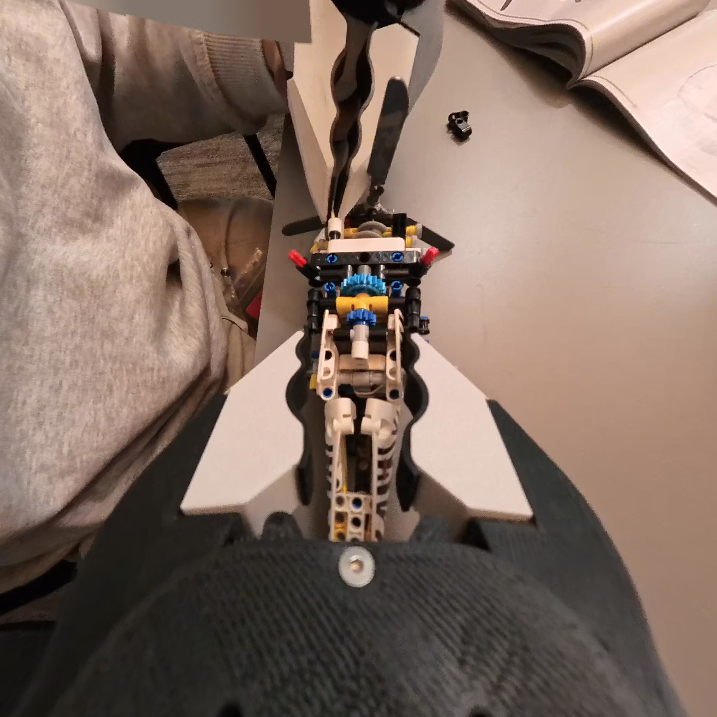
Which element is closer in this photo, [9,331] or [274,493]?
[274,493]

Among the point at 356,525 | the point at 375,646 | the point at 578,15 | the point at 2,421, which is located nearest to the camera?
the point at 375,646

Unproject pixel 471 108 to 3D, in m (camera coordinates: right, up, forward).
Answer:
(0.095, 0.210, 0.253)

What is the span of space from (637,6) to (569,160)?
0.122 m

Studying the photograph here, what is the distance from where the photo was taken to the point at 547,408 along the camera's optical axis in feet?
0.574

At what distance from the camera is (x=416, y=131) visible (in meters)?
0.253

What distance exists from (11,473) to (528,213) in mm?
356

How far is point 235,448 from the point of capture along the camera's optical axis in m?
0.075

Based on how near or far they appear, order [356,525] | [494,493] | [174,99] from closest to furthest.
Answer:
[494,493]
[356,525]
[174,99]

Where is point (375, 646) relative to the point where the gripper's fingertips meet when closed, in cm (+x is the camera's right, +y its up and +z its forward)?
(0.2, -5.4, -11.1)

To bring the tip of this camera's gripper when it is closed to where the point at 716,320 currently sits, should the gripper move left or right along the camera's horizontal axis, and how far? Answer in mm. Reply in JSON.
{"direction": "right", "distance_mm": 213}

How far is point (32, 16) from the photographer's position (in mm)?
193

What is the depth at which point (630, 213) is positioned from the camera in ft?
0.679

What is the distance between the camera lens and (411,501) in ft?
0.253

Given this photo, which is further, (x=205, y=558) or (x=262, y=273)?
(x=262, y=273)

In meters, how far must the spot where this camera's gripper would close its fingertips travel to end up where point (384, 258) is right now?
0.038

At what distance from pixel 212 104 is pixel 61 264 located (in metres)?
0.192

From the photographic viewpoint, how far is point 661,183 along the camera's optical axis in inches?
8.31

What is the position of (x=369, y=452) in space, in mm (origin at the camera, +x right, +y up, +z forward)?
(5, -44, 141)

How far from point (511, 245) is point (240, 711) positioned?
0.803ft

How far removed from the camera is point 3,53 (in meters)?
0.178

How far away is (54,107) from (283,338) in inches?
8.26

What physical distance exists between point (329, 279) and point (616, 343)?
0.578 feet

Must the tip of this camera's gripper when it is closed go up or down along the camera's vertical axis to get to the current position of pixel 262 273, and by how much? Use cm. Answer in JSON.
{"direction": "up", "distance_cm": 7.7}

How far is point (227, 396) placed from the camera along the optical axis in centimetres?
9.2

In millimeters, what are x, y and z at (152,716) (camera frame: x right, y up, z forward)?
(-25, -43, 36)

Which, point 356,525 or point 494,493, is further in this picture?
point 356,525
